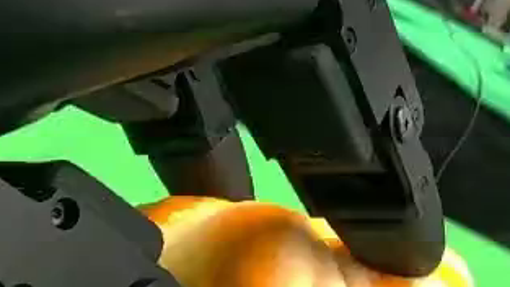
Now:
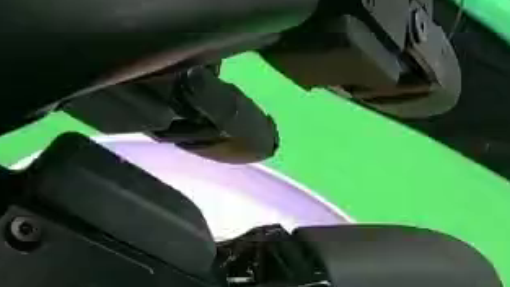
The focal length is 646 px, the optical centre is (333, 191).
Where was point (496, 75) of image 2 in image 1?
out of view
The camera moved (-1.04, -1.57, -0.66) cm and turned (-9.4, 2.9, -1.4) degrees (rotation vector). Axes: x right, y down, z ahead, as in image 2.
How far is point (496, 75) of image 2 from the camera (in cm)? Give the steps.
Match in image 1: out of view, so can't triangulate
Depth ≈ 83.9 cm
